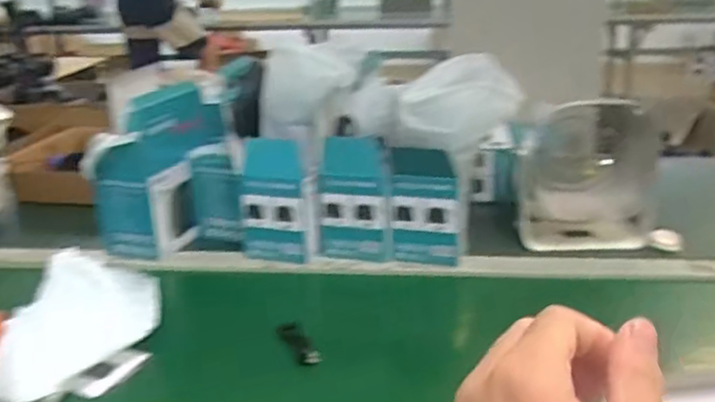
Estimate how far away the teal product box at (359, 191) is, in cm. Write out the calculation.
Endpoints: (352, 137), (356, 259)
True size ≈ 14.9 cm
Size in the image = sqrt((356 - 352)^2 + (259 - 137)^2) = 122 px
Focal length ≈ 670 px
Depth = focal length * true size / size in the image = 670 * 14.9 / 122 = 81.8 cm
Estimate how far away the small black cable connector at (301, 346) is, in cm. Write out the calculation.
Endpoints: (284, 323), (314, 365)
True size ≈ 5.0 cm
Size in the image = sqrt((314 - 284)^2 + (365 - 323)^2) = 52 px
Depth = focal length * true size / size in the image = 670 * 5.0 / 52 = 64.4 cm
